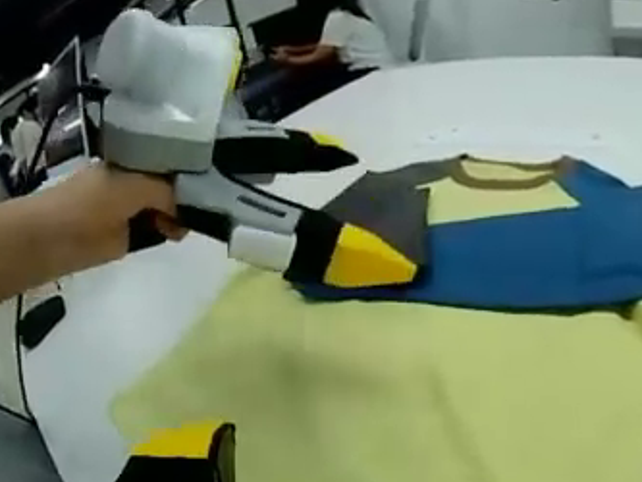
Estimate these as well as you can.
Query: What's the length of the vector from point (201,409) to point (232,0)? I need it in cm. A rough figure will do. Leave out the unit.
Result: 462
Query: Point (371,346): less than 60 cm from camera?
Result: Yes.
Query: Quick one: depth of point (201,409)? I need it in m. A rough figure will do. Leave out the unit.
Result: 0.27
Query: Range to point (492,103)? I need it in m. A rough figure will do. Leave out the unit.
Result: 0.61
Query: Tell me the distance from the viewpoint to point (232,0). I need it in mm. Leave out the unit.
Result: 3879
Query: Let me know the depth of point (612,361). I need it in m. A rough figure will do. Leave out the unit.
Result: 0.18
